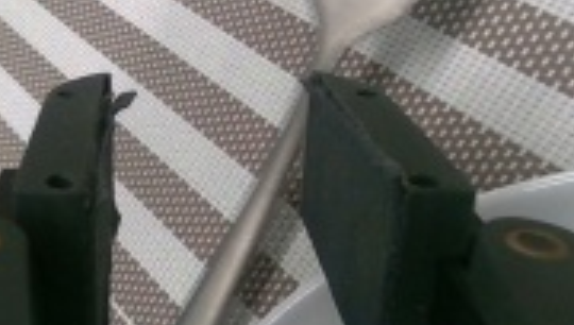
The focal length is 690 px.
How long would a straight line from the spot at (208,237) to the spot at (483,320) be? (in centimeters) Approx. 9.3 centimetres
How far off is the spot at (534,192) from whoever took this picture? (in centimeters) Approx. 11.2 centimetres
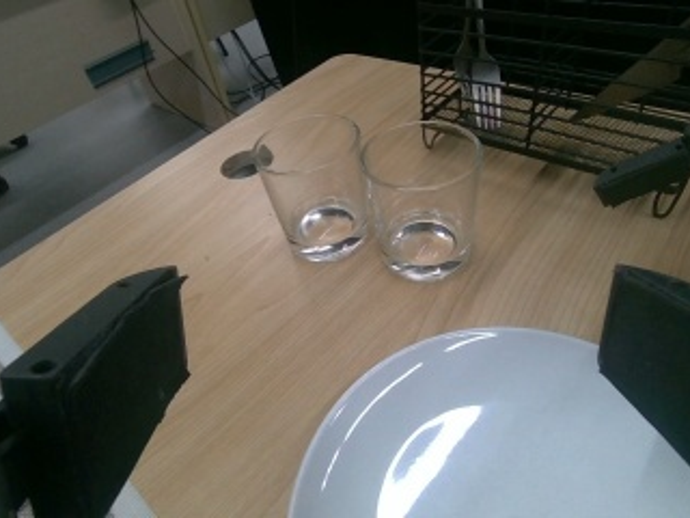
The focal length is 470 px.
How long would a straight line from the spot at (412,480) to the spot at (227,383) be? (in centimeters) Approx. 12.6 centimetres
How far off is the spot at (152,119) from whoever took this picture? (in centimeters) Approx. 193.2 centimetres
